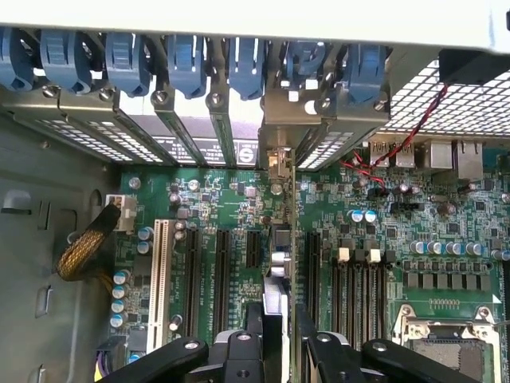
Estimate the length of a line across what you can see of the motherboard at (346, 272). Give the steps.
True size: about 27.4 cm
Edge pixels: (115, 268), (502, 276)
Apparent size = sqrt((502 - 115)^2 + (276 - 268)^2) = 387 px
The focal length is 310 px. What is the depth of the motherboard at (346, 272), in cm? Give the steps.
Depth = focal length * true size / apparent size = 310 * 27.4 / 387 = 21.9 cm
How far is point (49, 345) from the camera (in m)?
0.16
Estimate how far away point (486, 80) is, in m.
0.10
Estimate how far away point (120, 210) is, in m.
0.18
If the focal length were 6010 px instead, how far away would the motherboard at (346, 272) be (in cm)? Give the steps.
Depth = focal length * true size / apparent size = 6010 * 27.4 / 387 = 425.5 cm
